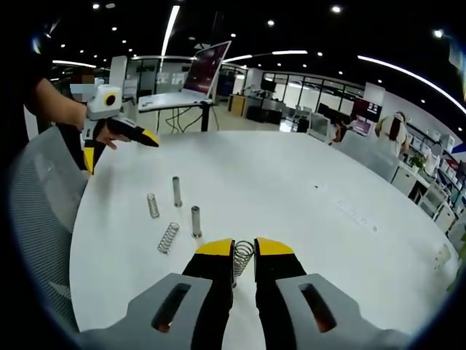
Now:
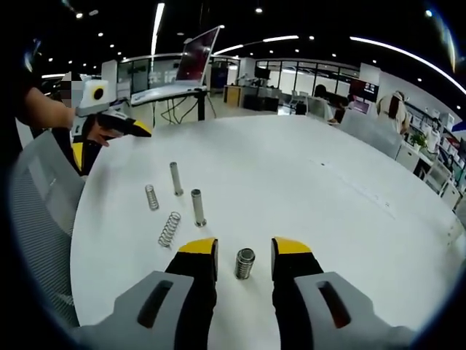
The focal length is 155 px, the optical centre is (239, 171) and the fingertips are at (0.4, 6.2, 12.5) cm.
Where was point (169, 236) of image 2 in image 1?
[167, 244]
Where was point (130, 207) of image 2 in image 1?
[132, 212]
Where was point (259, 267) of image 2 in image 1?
[244, 280]
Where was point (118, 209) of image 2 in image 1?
[120, 213]
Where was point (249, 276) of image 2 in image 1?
[236, 285]
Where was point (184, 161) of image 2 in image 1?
[186, 172]
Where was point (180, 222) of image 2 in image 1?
[178, 231]
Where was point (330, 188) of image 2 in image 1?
[321, 211]
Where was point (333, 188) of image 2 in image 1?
[324, 211]
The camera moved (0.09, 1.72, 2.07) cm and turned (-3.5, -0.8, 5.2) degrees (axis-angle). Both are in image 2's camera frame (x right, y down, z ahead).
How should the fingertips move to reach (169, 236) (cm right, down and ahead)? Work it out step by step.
Match in image 1: (167, 244)
Lens distortion: too large to triangulate
Estimated depth ≈ 17.6 cm
Right of the camera ≈ -9.3 cm
Down from the camera ≈ 8.6 cm
From the fingertips = (right, down, depth) - fingertips = (-9.3, 8.6, 17.6) - (0.4, 6.2, 12.5) = (-9.7, 2.4, 5.1) cm
Between the fingers? no
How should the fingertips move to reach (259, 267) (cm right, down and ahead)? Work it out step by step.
Match in image 1: (244, 280)
Lens distortion: too large to triangulate
Estimated depth ≈ 15.4 cm
Right of the camera ≈ 2.4 cm
Down from the camera ≈ 11.2 cm
From the fingertips = (right, down, depth) - fingertips = (2.4, 11.2, 15.4) - (0.4, 6.2, 12.5) = (2.0, 5.0, 2.9) cm
Between the fingers? no
